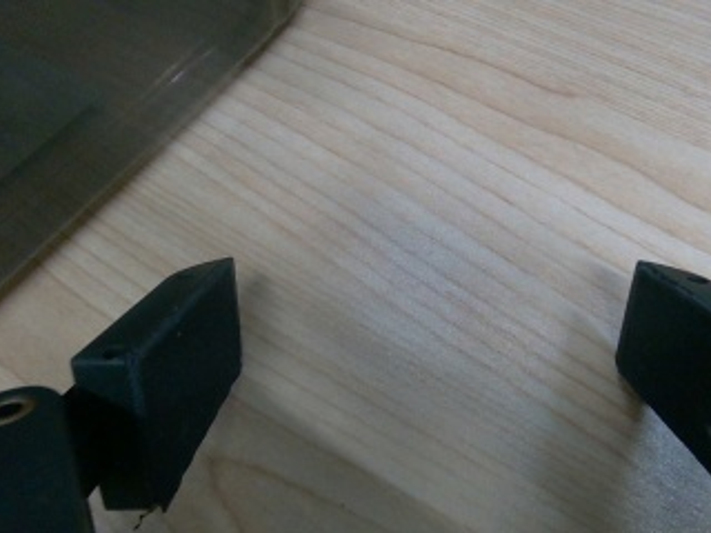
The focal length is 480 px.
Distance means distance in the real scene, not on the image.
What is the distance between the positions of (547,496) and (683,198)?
81mm

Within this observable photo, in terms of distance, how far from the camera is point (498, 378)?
9.7cm

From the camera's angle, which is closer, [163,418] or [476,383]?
[163,418]

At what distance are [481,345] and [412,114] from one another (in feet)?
0.22

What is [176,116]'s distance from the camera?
0.14m

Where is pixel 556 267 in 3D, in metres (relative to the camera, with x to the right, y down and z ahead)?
(0.046, 0.000, 0.108)

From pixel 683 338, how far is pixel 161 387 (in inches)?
3.01

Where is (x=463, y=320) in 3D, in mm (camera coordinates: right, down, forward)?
(23, 12, 104)

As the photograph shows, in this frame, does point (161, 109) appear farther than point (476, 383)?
Yes

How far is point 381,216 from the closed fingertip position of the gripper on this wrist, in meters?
0.02

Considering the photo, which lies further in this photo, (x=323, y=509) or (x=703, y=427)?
(x=323, y=509)

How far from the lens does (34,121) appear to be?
0.14 meters

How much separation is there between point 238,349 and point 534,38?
126 mm

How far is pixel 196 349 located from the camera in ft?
0.25

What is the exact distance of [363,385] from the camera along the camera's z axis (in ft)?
0.32

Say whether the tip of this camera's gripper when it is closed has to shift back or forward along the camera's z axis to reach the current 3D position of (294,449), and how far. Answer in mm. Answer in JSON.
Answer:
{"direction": "back", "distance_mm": 18}

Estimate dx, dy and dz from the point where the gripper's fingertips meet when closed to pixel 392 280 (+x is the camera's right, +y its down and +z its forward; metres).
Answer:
(-0.007, -0.003, -0.003)

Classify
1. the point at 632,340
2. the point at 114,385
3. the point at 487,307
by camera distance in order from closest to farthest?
the point at 114,385 < the point at 632,340 < the point at 487,307

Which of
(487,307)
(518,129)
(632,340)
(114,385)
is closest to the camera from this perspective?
(114,385)

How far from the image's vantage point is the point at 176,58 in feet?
0.48

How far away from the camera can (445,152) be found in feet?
0.41

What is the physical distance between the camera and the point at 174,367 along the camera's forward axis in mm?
70

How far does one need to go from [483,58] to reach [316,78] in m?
0.05

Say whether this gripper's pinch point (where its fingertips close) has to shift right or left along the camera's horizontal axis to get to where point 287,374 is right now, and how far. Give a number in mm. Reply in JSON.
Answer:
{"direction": "left", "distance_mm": 29}

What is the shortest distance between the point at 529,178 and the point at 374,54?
0.06 meters

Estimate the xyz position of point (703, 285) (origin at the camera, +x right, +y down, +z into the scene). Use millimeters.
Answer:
(56, 3, 74)

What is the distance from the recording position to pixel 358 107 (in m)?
0.13
